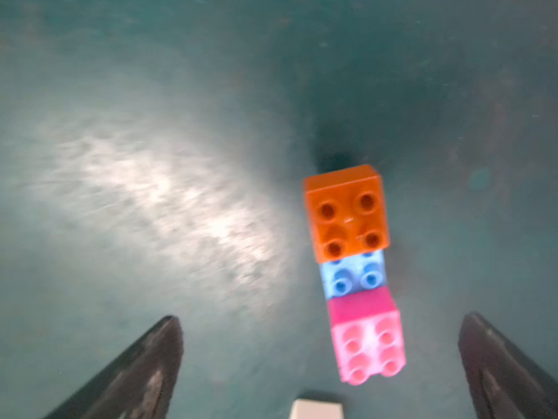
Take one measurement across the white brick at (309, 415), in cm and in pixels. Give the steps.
True size ≈ 3.7 cm
Opposite edges: (290, 415), (343, 415)
Apparent size = 343 − 290 = 53 px
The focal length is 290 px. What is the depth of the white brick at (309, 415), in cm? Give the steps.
Distance = focal length × true size ÷ apparent size = 290 × 3.7 ÷ 53 = 20.2 cm
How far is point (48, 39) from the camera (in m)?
0.133
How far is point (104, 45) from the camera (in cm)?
13.5
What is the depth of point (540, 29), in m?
0.150
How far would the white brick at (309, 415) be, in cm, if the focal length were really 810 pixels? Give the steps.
Distance = focal length × true size ÷ apparent size = 810 × 3.7 ÷ 53 = 56.5 cm
